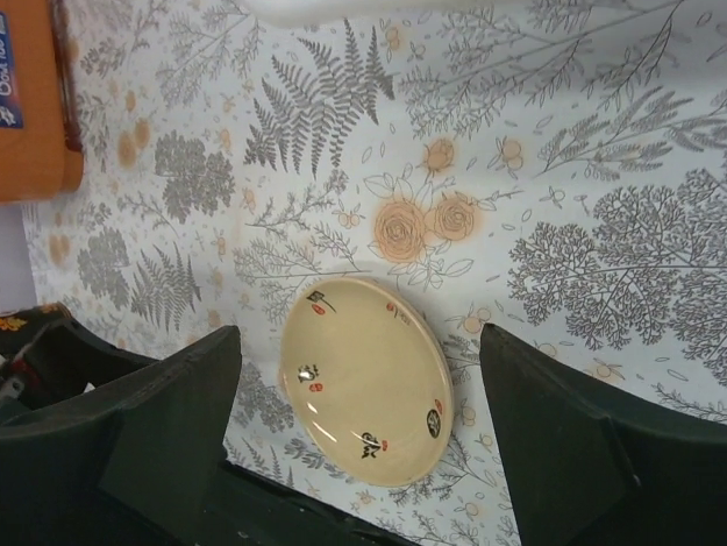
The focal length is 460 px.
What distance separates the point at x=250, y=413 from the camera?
About 44.1 centimeters

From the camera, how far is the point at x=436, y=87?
About 27.5 centimeters

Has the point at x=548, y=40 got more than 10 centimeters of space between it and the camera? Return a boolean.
True

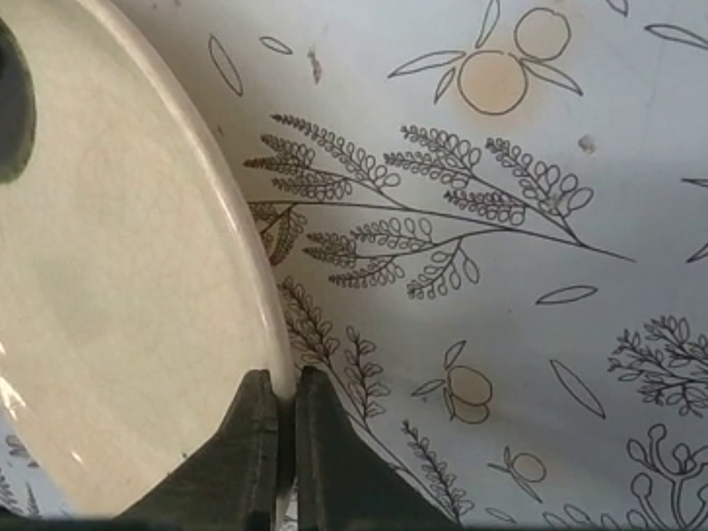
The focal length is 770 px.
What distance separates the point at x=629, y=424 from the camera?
About 13.9 centimeters

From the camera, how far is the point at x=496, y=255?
About 13.9 centimeters

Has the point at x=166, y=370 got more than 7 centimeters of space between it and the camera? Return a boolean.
True

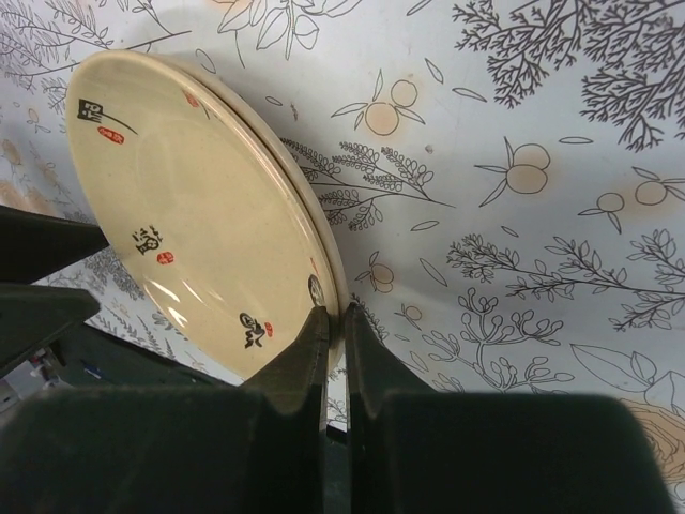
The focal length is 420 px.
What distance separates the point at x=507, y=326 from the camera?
About 14.9 centimeters

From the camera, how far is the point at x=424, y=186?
About 13.8 centimeters

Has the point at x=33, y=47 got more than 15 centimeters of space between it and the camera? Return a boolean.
True

